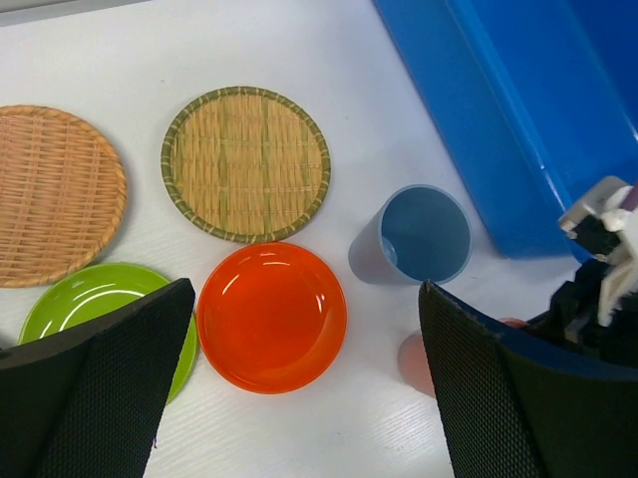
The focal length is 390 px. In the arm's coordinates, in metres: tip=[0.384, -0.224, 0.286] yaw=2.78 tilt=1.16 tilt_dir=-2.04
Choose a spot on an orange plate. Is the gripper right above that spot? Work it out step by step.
Orange plate: pixel (271, 317)
Where the gripper would land: (252, 325)
Offset right in the image: about 0.019 m
Offset up in the image: about 0.008 m
Image right, in the arm's axes = (cos(yaw), sin(yaw)) = (cos(2.78), sin(2.78)) = (-0.935, 0.354)
Image up, in the arm's axes = (-sin(yaw), cos(yaw)) = (-0.354, -0.935)
Move = offset right * image right + offset up * image up = 0.019 * (-0.935, 0.354) + 0.008 * (-0.354, -0.935) = (-0.021, -0.001) m
Goal = tip + move = (0.384, -0.224) + (-0.021, -0.001) = (0.363, -0.225) m
Length of the move = sqrt((-0.021)^2 + (-0.001)^2) = 0.021 m
Lined up (within 0.02 m)? 0.021 >= 0.02, so no
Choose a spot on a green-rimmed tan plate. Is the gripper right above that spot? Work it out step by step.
Green-rimmed tan plate: pixel (246, 162)
Where the gripper would land: (252, 325)
Offset right in the image: about -0.015 m
Offset up in the image: about 0.174 m
Image right, in the arm's axes = (cos(yaw), sin(yaw)) = (cos(2.78), sin(2.78)) = (-0.935, 0.354)
Image up, in the arm's axes = (-sin(yaw), cos(yaw)) = (-0.354, -0.935)
Move = offset right * image right + offset up * image up = -0.015 * (-0.935, 0.354) + 0.174 * (-0.354, -0.935) = (-0.048, -0.168) m
Goal = tip + move = (0.384, -0.224) + (-0.048, -0.168) = (0.336, -0.392) m
Length of the move = sqrt((-0.048)^2 + (-0.168)^2) = 0.175 m
Lined up (within 0.02 m)? 0.175 >= 0.02, so no
